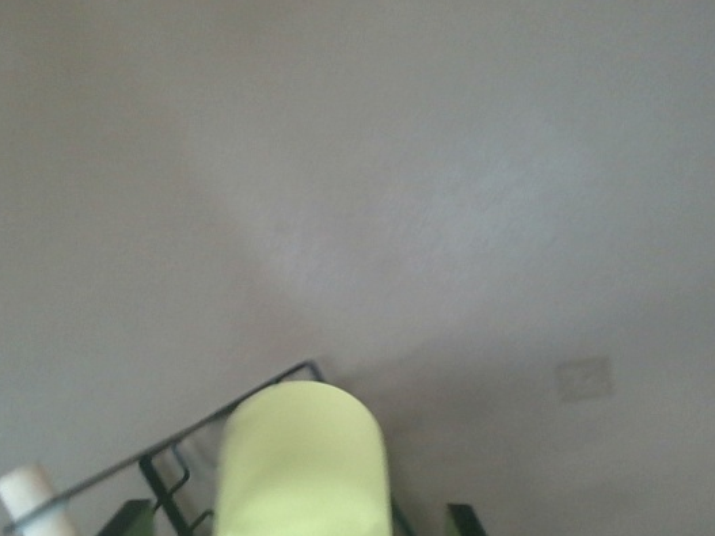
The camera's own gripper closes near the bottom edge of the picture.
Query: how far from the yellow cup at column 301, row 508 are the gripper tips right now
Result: 0.003 m
